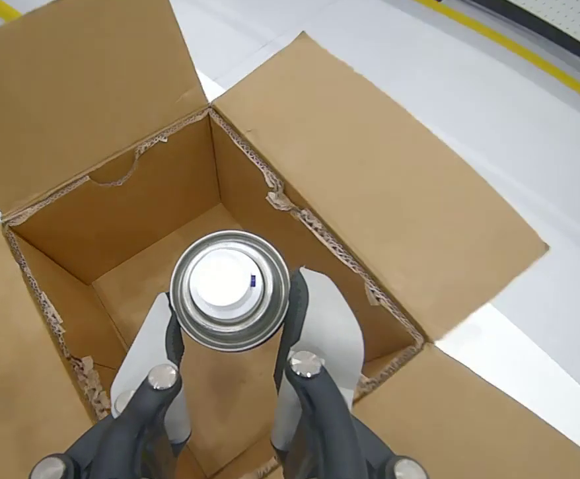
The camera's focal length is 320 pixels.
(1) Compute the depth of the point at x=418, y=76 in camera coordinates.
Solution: About 1660 mm
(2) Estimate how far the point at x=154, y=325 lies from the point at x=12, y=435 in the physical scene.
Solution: About 189 mm
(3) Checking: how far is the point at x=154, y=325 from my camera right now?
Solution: About 100 mm
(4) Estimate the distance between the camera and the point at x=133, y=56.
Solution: About 282 mm
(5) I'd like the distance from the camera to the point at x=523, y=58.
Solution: About 1810 mm
